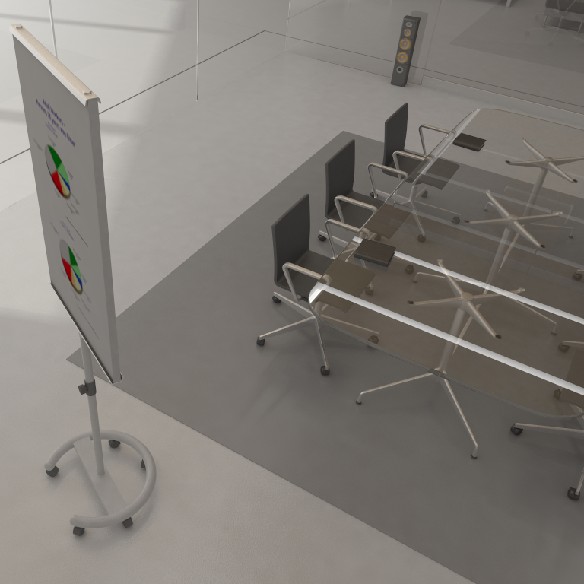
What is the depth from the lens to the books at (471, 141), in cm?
468.0
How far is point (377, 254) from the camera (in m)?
3.59
